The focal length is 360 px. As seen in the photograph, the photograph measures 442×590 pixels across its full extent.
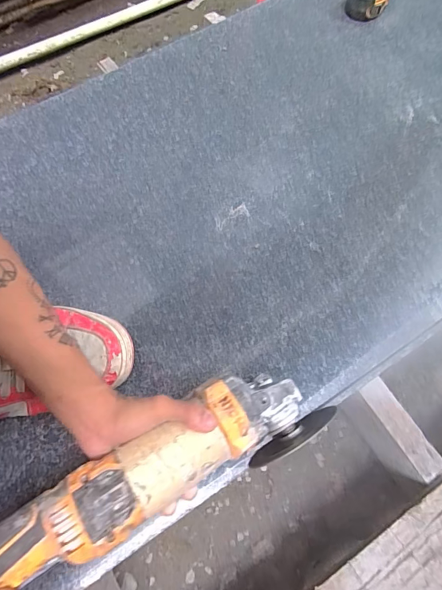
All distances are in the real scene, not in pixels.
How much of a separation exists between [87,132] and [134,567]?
2.106ft

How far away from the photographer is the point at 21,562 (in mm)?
283

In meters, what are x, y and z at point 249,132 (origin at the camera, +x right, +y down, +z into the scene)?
(0.044, -0.258, 0.556)

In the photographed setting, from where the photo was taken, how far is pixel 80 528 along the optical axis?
288 mm

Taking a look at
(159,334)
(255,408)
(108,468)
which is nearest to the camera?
(108,468)

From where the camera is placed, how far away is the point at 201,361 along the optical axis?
44.3 centimetres

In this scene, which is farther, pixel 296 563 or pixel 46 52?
pixel 46 52

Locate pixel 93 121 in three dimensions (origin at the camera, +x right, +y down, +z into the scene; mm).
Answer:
(-210, -287, 569)

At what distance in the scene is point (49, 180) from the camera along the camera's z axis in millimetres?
532

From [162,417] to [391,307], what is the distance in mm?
311

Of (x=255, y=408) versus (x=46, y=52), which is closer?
(x=255, y=408)

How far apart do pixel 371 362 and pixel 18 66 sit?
3.181 ft

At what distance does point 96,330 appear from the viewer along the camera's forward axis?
0.406m

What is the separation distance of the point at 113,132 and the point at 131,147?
45mm

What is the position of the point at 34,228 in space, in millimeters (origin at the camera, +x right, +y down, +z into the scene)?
(-270, -97, 507)

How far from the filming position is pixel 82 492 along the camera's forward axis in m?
0.299

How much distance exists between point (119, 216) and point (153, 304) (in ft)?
0.475

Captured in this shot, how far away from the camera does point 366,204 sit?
20.05 inches

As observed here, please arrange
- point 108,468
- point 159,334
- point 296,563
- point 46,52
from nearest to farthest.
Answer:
point 108,468 < point 159,334 < point 296,563 < point 46,52

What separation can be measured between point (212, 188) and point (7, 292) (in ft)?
1.049

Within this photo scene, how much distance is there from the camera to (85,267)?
0.485 meters

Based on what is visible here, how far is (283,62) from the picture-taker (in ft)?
2.007

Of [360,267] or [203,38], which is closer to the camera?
[360,267]
